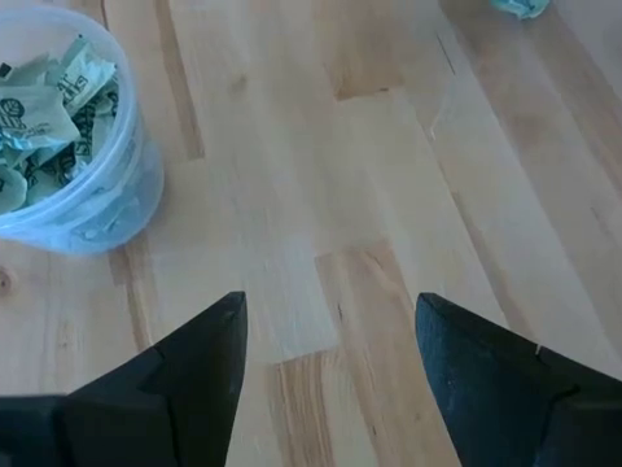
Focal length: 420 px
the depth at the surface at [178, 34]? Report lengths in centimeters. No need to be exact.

About 28cm from the camera.

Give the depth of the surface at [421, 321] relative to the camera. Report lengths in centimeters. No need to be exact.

It's about 10cm away.

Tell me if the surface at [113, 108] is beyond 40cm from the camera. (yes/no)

No

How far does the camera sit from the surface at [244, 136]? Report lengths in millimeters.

It's about 255mm away.

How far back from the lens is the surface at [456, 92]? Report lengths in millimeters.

Around 265mm.

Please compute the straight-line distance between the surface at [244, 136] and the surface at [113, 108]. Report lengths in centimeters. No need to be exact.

About 9cm apart.

